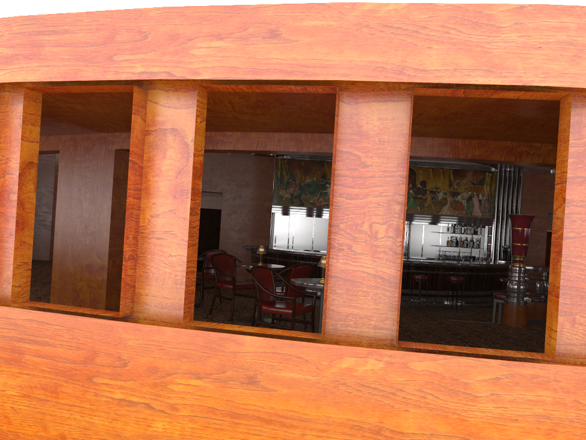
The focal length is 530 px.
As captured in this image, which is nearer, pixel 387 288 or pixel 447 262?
pixel 387 288

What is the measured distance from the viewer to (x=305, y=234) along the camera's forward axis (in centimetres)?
1527

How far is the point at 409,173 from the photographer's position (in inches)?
592

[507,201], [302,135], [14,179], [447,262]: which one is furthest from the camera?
[507,201]

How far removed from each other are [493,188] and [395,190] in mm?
12917

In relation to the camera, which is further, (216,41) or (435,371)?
(216,41)

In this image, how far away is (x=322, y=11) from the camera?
9.83ft

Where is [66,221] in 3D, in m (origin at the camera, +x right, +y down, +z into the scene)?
(-2.93, 0.02, 6.93)

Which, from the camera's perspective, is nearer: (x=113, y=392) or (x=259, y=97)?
(x=113, y=392)

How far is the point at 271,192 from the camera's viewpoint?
1502 centimetres

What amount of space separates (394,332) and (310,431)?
0.73m

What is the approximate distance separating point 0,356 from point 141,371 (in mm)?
1045

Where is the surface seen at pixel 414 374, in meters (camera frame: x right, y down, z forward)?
(0.66, 0.84, 2.88)

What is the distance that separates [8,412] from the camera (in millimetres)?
3447

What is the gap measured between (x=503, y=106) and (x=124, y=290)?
3038 millimetres

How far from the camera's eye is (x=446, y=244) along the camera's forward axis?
15204mm

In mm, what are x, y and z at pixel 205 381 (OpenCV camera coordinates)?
(-508, 937, 3089)

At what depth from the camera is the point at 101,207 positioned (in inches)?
261

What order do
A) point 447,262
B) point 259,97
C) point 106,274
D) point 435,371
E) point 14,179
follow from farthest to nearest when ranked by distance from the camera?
point 447,262 → point 106,274 → point 259,97 → point 14,179 → point 435,371

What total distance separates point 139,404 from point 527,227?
6.33 m

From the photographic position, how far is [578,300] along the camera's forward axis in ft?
9.86

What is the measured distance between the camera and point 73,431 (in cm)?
330

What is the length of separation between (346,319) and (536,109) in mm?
2292
